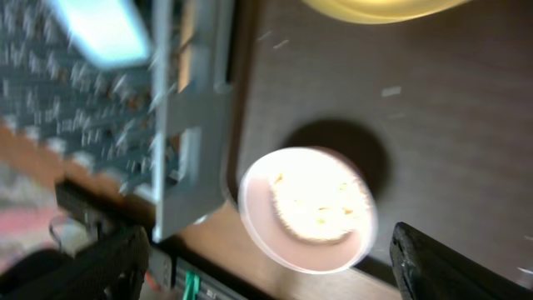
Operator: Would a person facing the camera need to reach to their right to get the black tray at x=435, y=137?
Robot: No.
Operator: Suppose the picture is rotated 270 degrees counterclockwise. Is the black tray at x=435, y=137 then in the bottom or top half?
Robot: Bottom.
